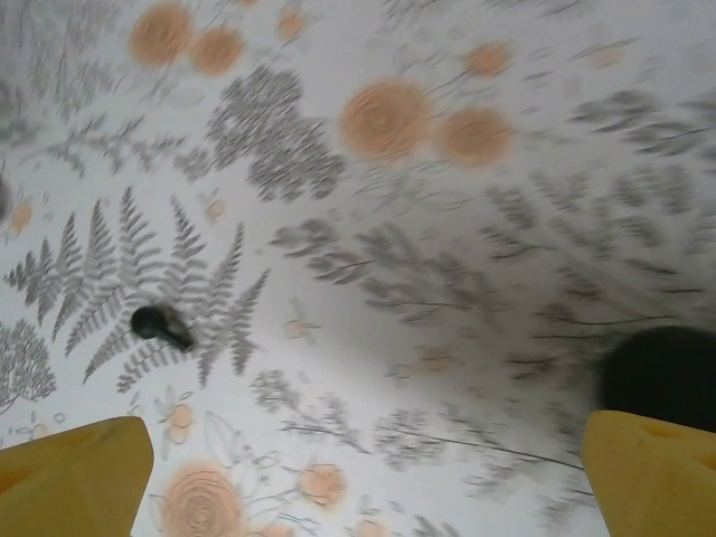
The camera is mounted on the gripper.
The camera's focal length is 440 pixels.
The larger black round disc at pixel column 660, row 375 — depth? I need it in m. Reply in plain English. The distance from the camera to the larger black round disc at pixel column 660, row 375 is 0.143 m.
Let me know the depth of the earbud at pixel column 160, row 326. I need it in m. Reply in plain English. The z-distance from the camera to the earbud at pixel column 160, row 326 is 0.203 m.
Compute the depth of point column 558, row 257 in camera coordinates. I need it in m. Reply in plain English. Measured from the camera, point column 558, row 257 is 0.175 m away.
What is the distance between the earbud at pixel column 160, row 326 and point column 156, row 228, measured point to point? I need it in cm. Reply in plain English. The straight-line distance between the earbud at pixel column 160, row 326 and point column 156, row 228 is 5.3 cm.
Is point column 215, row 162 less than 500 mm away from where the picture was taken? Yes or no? yes
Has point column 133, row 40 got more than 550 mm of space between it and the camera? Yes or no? no
